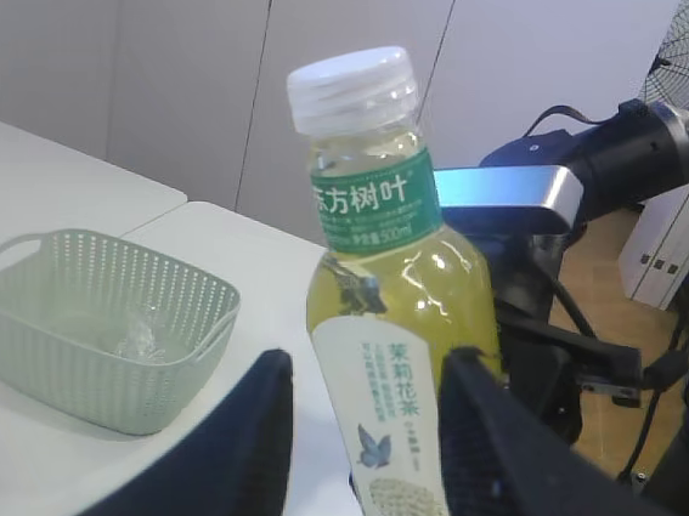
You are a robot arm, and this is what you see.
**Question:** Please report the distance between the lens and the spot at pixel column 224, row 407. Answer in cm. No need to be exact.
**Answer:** 10 cm

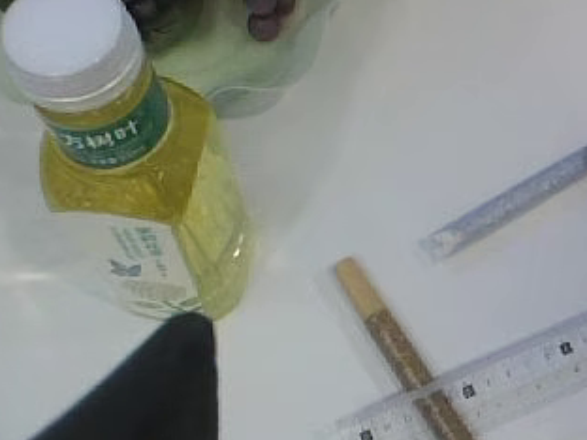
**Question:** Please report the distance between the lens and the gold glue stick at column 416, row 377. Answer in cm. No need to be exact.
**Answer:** 44 cm

